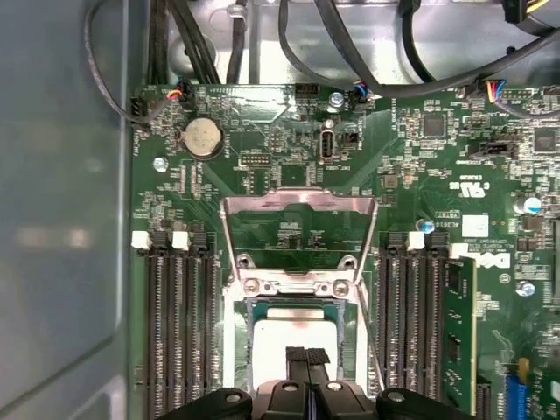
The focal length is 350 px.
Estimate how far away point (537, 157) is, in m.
0.18
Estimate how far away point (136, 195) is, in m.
0.19
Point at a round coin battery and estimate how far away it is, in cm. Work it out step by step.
Position in the image: (203, 136)
Edges: (188, 150), (215, 123)
Apparent size = √((215 − 188)² + (150 − 123)²) = 38 px
Physical size ≈ 2.0 cm
Distance = focal length × physical size / apparent size = 350 × 2.0 / 38 = 18.4 cm
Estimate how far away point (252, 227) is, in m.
0.19
